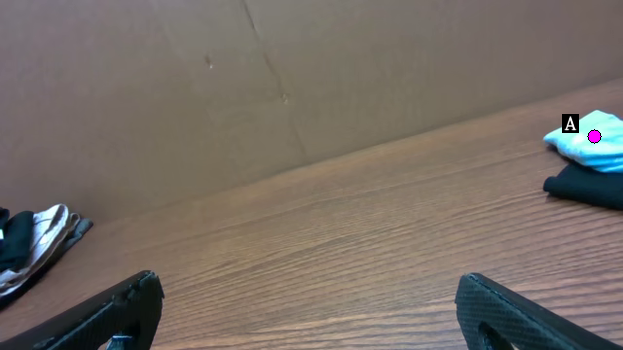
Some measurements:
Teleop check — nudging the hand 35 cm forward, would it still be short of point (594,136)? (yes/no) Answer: No
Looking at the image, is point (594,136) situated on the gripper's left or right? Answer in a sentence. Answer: Measured against the claw, point (594,136) lies right.
